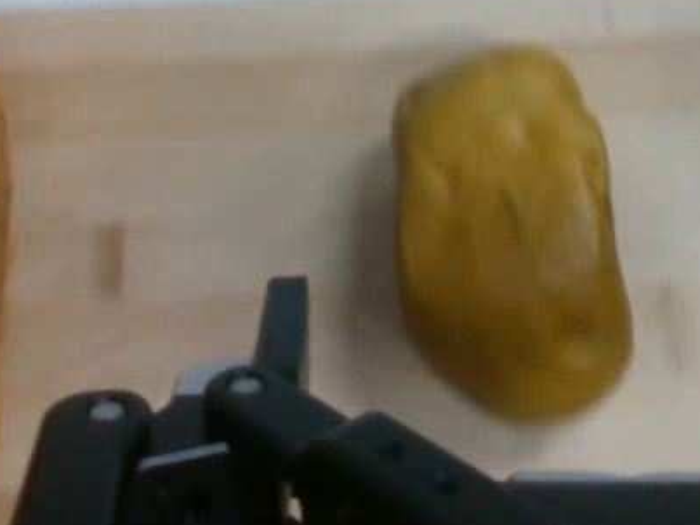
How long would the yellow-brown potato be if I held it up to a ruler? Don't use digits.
nine centimetres
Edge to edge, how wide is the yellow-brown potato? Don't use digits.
five centimetres
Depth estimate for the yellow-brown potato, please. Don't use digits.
twenty-four centimetres
